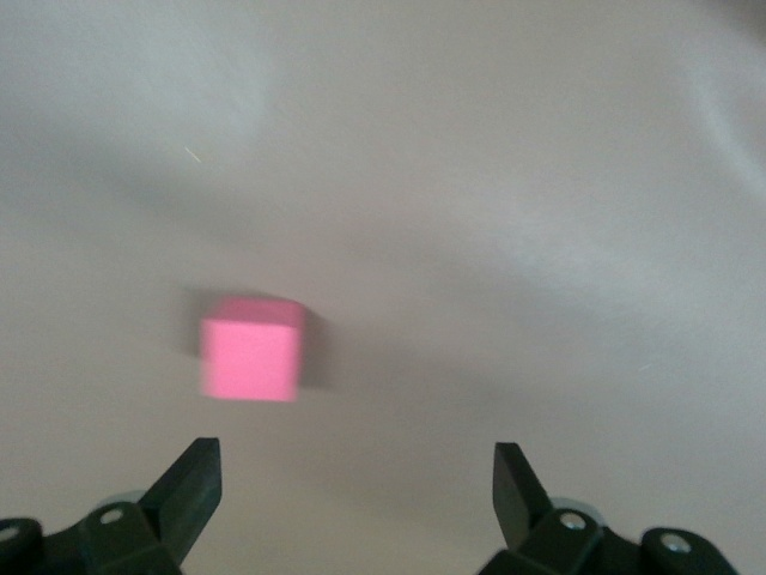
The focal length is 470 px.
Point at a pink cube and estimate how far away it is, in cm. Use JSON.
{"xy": [251, 336], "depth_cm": 33.0}
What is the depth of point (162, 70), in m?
0.332
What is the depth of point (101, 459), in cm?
40.8
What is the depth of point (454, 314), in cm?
40.2
